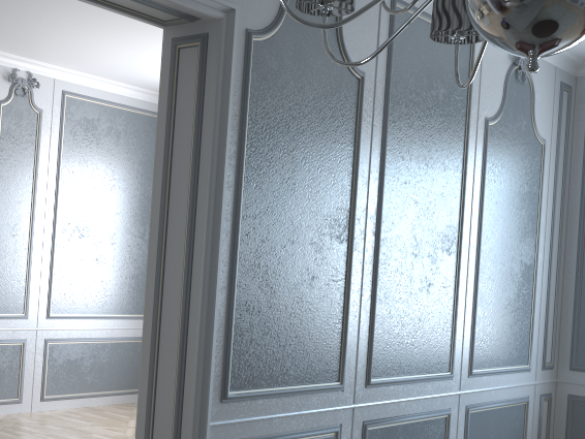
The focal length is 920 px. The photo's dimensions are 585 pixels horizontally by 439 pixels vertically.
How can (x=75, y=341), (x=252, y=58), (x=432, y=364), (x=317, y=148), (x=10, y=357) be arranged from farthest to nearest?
(x=75, y=341)
(x=10, y=357)
(x=432, y=364)
(x=317, y=148)
(x=252, y=58)

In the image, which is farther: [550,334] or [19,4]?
[550,334]

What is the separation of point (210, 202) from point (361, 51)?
1193 millimetres

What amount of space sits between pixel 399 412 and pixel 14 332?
3653mm

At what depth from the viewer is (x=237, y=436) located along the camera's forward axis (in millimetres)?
3559

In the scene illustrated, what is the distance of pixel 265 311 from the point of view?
3.68m

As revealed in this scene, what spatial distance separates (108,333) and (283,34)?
462 centimetres

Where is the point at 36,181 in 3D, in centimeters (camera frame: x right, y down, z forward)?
(-201, -30, 713)

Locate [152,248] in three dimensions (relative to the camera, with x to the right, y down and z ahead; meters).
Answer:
(-0.55, 0.11, 3.60)

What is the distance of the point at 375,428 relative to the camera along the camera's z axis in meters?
4.34

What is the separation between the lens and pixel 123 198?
786 centimetres

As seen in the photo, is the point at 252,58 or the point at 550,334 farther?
the point at 550,334

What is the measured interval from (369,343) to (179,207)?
1.26m

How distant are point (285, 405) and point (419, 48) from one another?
1.91 meters

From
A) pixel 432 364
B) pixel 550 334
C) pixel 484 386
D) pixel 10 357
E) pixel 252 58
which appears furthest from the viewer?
pixel 10 357

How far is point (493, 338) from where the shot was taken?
5.31 meters

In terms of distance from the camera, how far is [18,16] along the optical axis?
5.75 m

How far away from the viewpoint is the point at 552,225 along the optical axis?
5919 mm

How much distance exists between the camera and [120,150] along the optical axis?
7820 mm

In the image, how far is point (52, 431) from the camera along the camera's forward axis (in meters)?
6.42

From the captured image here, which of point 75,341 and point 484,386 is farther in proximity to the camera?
point 75,341

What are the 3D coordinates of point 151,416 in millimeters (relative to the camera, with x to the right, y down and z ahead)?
(-549, 768, 3517)

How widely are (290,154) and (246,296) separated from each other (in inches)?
24.9
